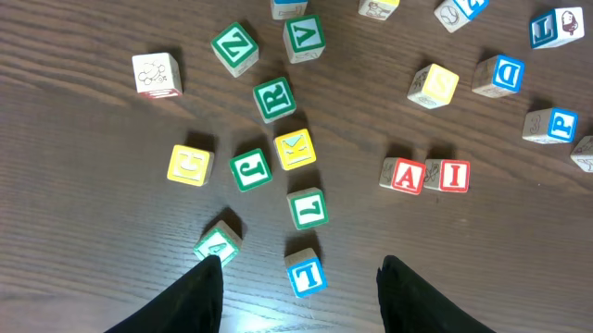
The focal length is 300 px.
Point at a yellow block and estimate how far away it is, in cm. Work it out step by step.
Position in the image: (293, 143)
Opposite edges: (289, 133), (300, 165)
Apparent span = √((300 - 289)² + (165 - 133)²) = 34 px
Actual span ≈ 3.0 cm
Depth = focal length · actual span / apparent span = 300 · 3.0 / 34 = 26.5 cm
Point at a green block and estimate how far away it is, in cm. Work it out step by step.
Position in the image: (250, 169)
Opposite edges: (244, 153), (257, 186)
Apparent span = √((257 - 244)² + (186 - 153)²) = 35 px
Actual span ≈ 3.0 cm
Depth = focal length · actual span / apparent span = 300 · 3.0 / 35 = 25.7 cm
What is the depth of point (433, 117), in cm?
31.0
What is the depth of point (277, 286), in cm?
29.5
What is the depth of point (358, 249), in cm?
30.4
